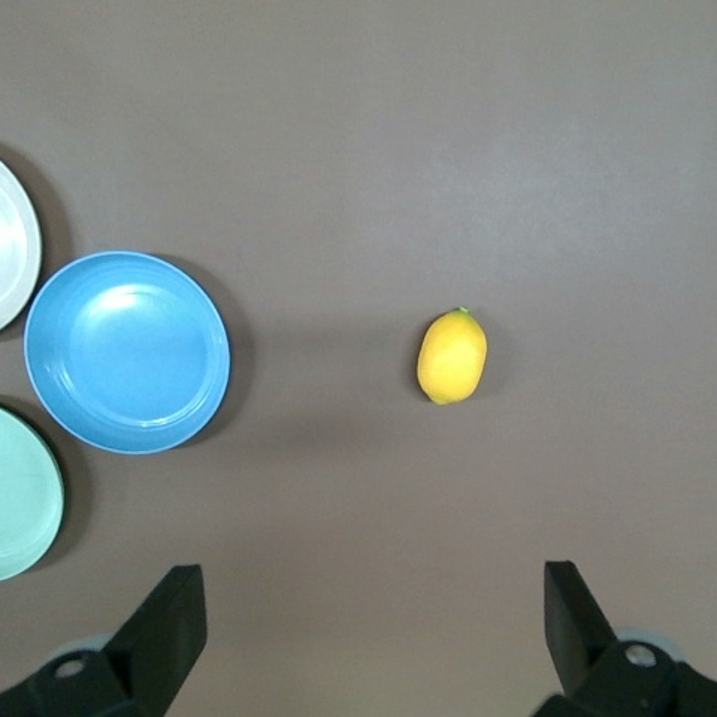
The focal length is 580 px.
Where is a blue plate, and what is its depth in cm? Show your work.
Location: (126, 351)
Edge pixels: (24, 353), (230, 353)
Size in the image = 230 − 24 = 206 px
Real size ≈ 19.9 cm
Distance from the camera = focal length × real size / size in the image = 580 × 19.9 / 206 = 56.0 cm
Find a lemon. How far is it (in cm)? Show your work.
Location: (451, 354)
Edge pixels: (452, 309), (452, 402)
Size in the image = 402 − 309 = 93 px
Real size ≈ 8.3 cm
Distance from the camera = focal length × real size / size in the image = 580 × 8.3 / 93 = 51.8 cm
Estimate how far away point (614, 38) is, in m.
0.529
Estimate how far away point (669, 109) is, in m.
0.539
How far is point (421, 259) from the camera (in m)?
0.565
